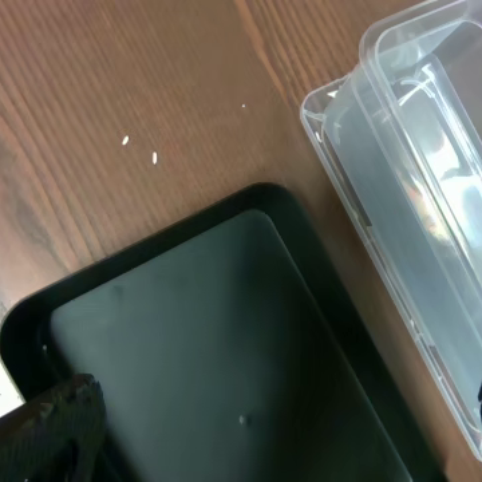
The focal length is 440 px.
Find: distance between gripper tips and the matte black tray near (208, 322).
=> 20.5 centimeters
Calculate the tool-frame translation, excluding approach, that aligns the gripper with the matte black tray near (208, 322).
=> left 5.4 centimeters and down 10.5 centimeters
